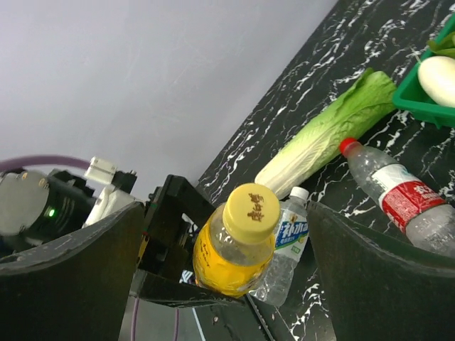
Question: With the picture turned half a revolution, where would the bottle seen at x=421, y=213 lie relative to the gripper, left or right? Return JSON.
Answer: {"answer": "left"}

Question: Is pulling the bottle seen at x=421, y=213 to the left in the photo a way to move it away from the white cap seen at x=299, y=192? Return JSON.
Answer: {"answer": "no"}

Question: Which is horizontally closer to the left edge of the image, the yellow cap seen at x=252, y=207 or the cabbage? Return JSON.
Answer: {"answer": "the yellow cap"}

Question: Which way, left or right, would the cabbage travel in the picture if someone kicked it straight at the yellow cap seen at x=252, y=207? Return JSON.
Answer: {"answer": "left"}

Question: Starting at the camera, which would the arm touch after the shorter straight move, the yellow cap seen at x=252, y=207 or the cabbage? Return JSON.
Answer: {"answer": "the yellow cap"}

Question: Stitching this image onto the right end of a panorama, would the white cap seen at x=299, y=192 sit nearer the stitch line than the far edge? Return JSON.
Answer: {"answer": "no"}

